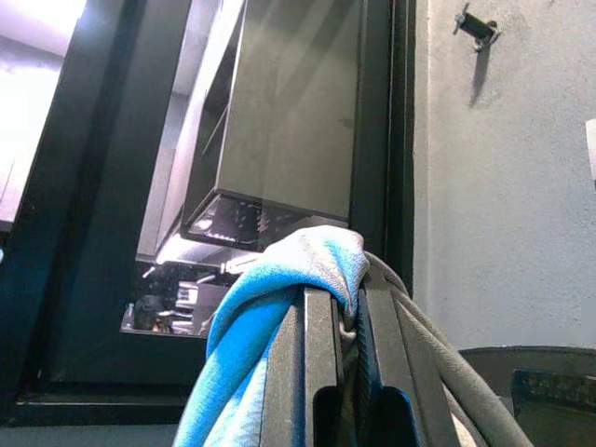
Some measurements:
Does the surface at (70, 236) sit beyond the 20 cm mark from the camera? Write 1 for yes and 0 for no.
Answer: 1
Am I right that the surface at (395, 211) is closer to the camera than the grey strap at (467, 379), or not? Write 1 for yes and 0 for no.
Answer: 0
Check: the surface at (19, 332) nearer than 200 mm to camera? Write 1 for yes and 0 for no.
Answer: 0
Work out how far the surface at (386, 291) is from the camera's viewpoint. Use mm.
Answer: 90 mm
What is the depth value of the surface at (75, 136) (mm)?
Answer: 535 mm
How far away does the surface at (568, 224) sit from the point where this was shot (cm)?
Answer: 53.9 cm
